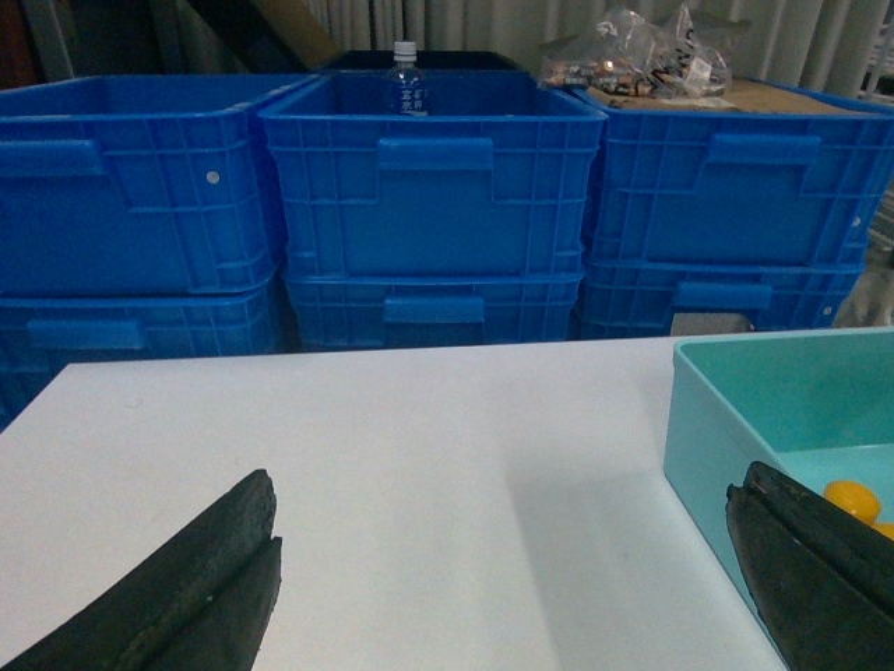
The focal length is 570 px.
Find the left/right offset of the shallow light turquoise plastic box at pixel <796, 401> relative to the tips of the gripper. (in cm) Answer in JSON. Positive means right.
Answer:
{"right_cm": 23.2}
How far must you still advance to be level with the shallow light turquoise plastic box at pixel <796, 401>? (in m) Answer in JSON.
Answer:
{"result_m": 0.247}
